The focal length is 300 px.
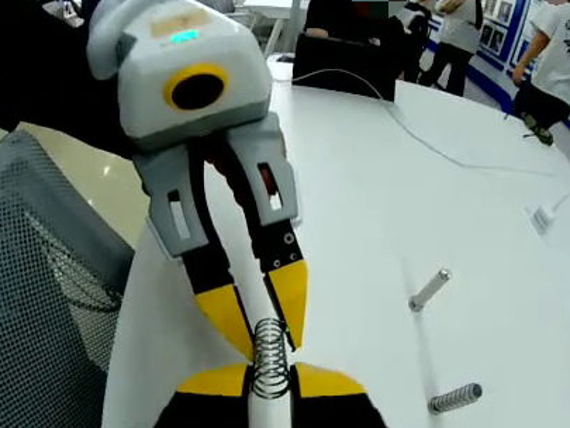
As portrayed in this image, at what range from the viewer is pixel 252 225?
15.6cm

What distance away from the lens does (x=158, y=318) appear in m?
0.223

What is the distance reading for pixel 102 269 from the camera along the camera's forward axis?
0.237 m

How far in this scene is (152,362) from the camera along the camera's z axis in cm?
19.6

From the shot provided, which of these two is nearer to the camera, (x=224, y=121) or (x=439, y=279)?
(x=224, y=121)

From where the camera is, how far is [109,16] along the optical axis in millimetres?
93

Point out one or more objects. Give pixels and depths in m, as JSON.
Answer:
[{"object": "coil", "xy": [268, 359], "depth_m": 0.125}]

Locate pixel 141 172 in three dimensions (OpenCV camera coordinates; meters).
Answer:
(-0.077, -0.023, 0.145)

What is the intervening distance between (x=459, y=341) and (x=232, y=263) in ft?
0.773

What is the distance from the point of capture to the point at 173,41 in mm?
95

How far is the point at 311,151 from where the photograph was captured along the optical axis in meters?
0.414

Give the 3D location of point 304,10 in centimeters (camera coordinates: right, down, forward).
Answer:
(10.5, -98.7, 119.4)

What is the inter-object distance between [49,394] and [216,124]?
0.236 metres

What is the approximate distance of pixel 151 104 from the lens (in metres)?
0.112

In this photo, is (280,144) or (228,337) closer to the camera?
(228,337)

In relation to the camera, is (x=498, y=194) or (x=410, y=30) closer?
(x=498, y=194)

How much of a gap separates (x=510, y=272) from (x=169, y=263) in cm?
40.6

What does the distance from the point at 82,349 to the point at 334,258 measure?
25.4cm
